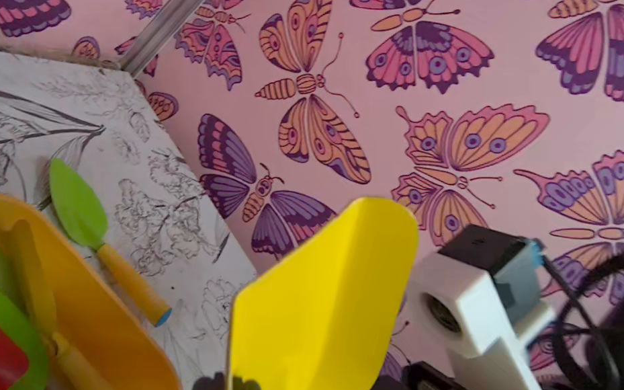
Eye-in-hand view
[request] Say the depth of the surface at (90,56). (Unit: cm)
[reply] 69.0
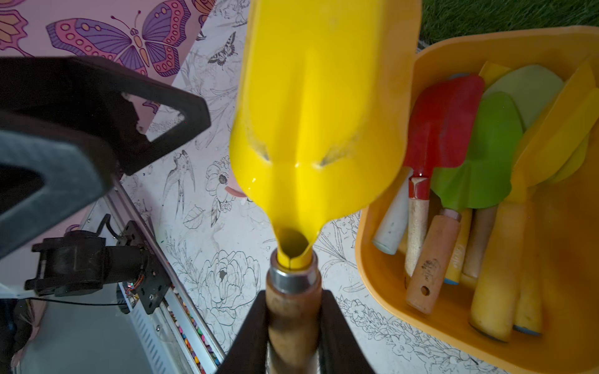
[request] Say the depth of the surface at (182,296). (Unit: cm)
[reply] 37.3
